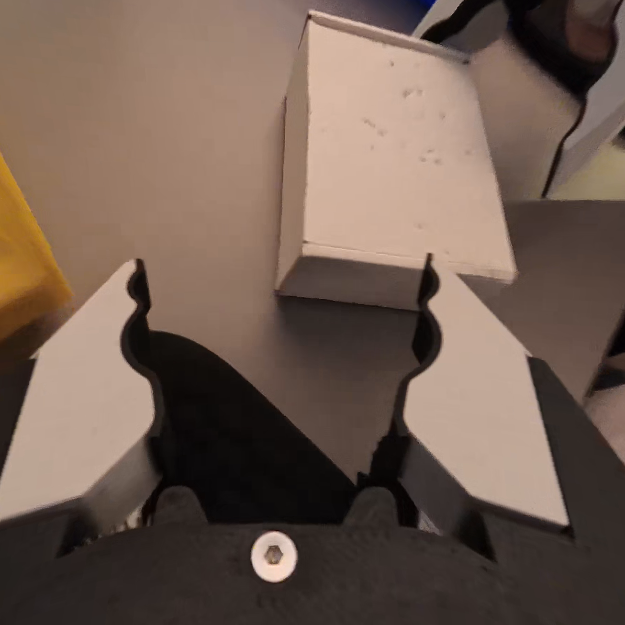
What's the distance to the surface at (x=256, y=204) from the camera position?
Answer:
0.223 m.
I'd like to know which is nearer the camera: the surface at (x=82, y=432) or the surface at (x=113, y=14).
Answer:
The surface at (x=82, y=432).
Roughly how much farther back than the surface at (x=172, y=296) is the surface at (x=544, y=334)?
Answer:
0.061 m.
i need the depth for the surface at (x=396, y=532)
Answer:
0.055 m.
